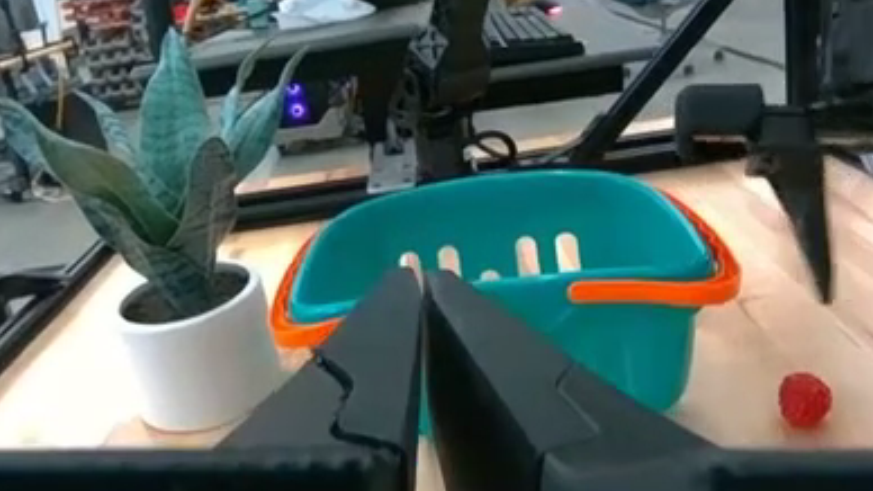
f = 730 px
1. Alignment to the red fruit, two components please: lateral and vertical. Reply in plain English.
The offset is 221 millimetres right and 178 millimetres down.
2. How far from the camera would you say the red fruit is? Reply in plain English.
Depth: 371 millimetres.
